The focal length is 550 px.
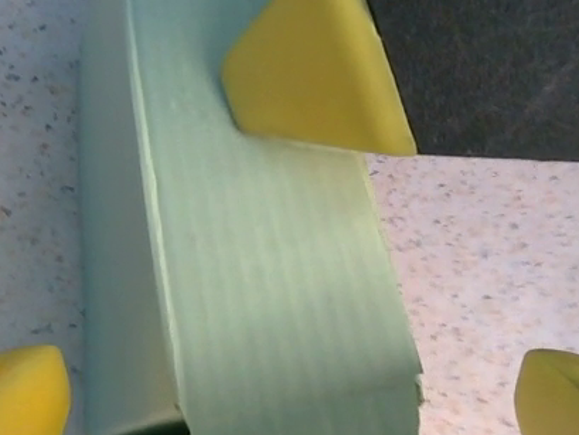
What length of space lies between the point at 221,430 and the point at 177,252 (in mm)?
29

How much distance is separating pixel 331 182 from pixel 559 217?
0.232 m

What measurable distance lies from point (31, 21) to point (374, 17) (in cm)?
19.4

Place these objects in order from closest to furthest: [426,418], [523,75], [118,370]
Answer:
1. [523,75]
2. [118,370]
3. [426,418]

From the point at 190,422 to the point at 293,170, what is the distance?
0.154ft

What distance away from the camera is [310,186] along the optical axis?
0.104m

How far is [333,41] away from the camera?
0.082 meters

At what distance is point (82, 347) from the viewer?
183mm

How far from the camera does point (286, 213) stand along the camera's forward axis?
0.101 metres

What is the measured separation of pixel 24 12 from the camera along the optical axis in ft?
0.727

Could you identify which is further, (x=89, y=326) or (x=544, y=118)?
(x=89, y=326)

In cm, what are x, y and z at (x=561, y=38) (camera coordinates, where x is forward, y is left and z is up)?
(7.3, -3.7, 2.4)

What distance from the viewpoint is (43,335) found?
0.180 m

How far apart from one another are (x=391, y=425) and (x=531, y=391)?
2.3 centimetres

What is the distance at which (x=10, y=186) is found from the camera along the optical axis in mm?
193

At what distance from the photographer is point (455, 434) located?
22.1cm

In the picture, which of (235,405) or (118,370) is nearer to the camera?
(235,405)

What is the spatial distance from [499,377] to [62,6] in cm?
24.5

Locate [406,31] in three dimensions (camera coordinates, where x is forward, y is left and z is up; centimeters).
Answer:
(7.7, -1.7, 2.7)

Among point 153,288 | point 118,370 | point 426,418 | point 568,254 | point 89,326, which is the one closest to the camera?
point 153,288

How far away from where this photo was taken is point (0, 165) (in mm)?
195

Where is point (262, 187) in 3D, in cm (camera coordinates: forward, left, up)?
(10.2, 0.5, 0.6)

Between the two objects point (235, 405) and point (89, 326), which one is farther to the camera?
point (89, 326)
